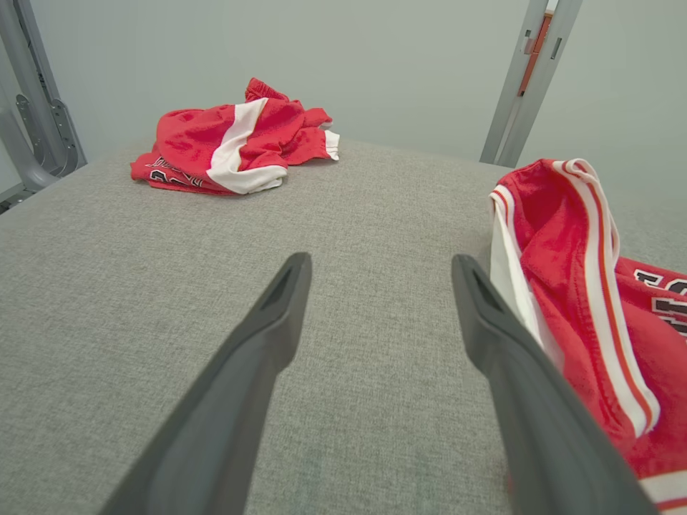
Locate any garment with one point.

(628, 322)

